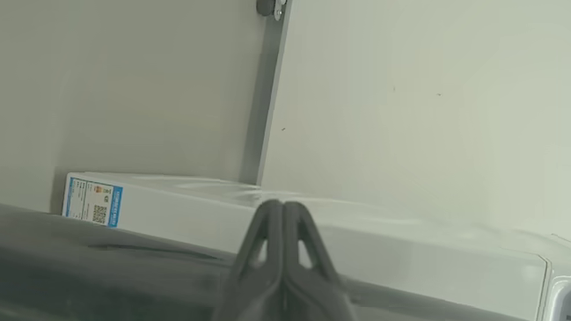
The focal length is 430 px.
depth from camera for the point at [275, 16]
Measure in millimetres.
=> Roughly 1076 millimetres.
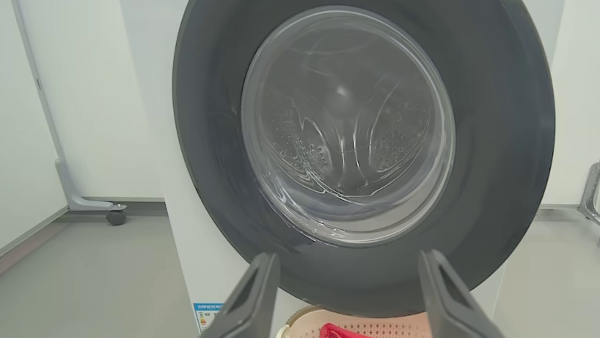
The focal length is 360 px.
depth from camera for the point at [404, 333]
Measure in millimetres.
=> Roughly 567 millimetres.
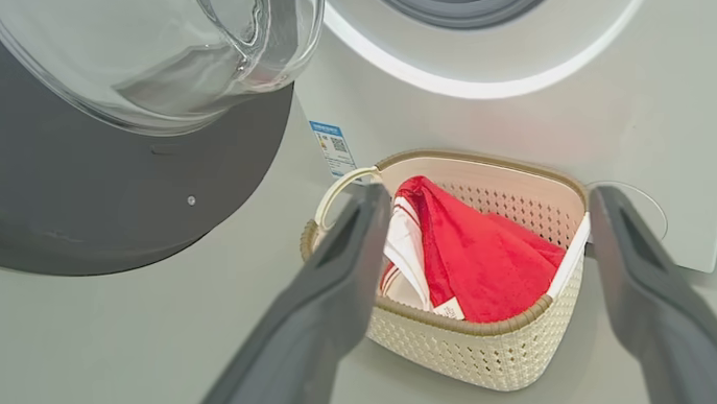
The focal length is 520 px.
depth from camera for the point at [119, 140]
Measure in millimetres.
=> Roughly 362 millimetres.
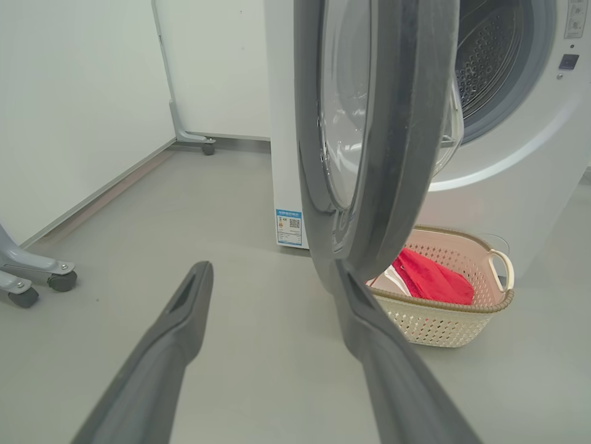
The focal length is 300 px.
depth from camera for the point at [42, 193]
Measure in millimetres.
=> Roughly 727 millimetres.
